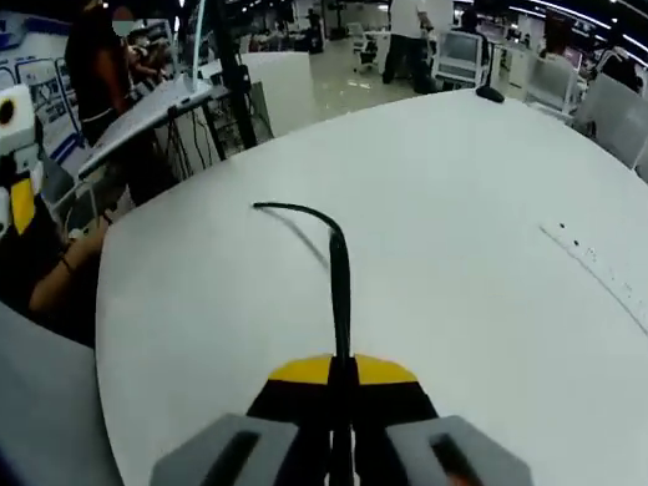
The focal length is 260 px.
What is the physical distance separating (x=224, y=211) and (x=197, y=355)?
0.685 ft

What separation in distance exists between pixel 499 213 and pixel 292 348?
11.59 inches

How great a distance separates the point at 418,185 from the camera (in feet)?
1.121

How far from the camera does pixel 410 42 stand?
2.466 meters

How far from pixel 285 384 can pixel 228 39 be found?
582 millimetres

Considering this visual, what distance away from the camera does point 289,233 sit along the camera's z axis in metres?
0.308

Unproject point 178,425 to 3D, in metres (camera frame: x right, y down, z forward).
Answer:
(-0.136, 0.164, 0.168)

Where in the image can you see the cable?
(338, 277)

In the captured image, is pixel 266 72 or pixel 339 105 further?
pixel 339 105

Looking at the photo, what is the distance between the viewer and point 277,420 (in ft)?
0.207

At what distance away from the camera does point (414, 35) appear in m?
2.342

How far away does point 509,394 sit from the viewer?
0.492ft

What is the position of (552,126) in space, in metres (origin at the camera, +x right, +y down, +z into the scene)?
(0.651, -0.340, 0.485)

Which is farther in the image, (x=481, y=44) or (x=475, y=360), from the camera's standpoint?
(x=481, y=44)

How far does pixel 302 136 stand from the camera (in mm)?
485

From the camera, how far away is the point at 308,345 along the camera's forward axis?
0.215m

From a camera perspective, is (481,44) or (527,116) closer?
(527,116)

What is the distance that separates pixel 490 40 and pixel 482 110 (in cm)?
281.9
